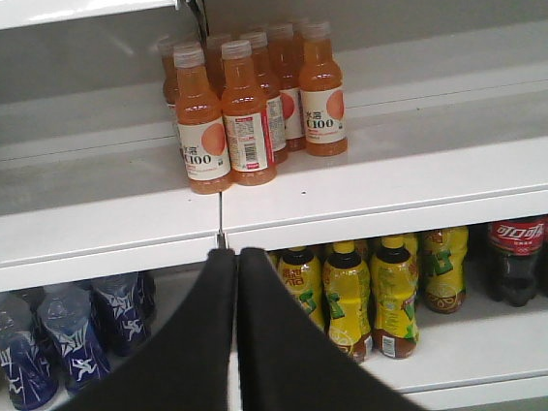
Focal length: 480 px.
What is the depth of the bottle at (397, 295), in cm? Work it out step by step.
Real span ≈ 5.6 cm
Opposite edges: (375, 297), (415, 295)
Span in the image = √((415 − 375)² + (297 − 295)²) = 40 px
Depth = focal length × real span ÷ span in the image = 480 × 5.6 ÷ 40 = 67.2 cm
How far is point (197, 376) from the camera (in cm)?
6.6
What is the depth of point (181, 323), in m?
0.082
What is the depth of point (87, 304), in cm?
71.4
